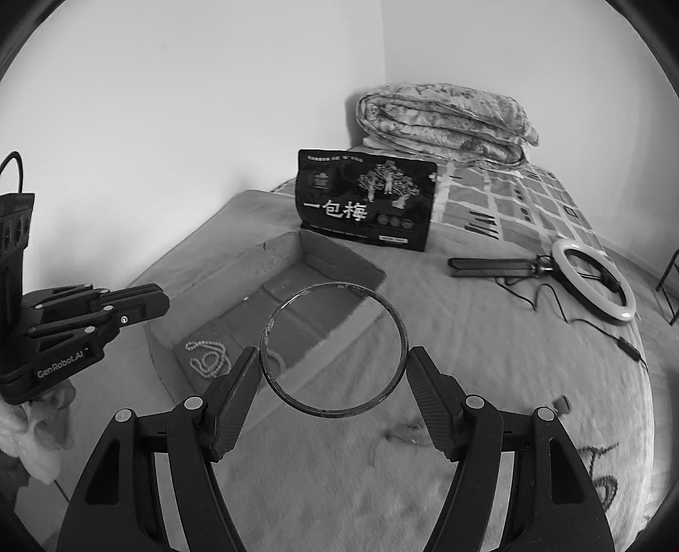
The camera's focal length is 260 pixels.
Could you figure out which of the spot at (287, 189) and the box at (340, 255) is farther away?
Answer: the spot at (287, 189)
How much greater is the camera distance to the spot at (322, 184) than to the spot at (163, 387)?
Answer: approx. 0.167 meters
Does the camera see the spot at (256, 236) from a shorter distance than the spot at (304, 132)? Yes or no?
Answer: yes
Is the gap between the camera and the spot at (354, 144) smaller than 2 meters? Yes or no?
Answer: yes
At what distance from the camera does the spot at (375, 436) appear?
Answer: approx. 0.214 meters
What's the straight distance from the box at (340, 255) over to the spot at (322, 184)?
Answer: approx. 0.154 meters
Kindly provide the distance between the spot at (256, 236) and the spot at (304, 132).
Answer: approx. 0.487 meters
